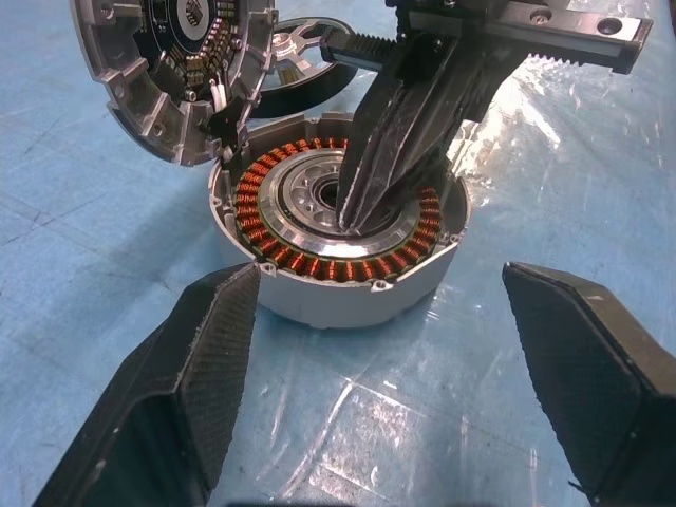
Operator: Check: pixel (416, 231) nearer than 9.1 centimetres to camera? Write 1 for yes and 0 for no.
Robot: 0
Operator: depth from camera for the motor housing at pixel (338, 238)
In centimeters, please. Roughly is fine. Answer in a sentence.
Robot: The distance from the camera to the motor housing at pixel (338, 238) is 14 centimetres.
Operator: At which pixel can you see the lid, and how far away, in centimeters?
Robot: (174, 69), 12 centimetres
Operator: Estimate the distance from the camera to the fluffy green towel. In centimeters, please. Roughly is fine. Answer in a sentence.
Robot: I'd need a view that shows the fluffy green towel, and this one doesn't.
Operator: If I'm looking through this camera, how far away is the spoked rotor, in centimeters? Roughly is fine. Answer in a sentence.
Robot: In this image, the depth of the spoked rotor is roughly 22 centimetres.
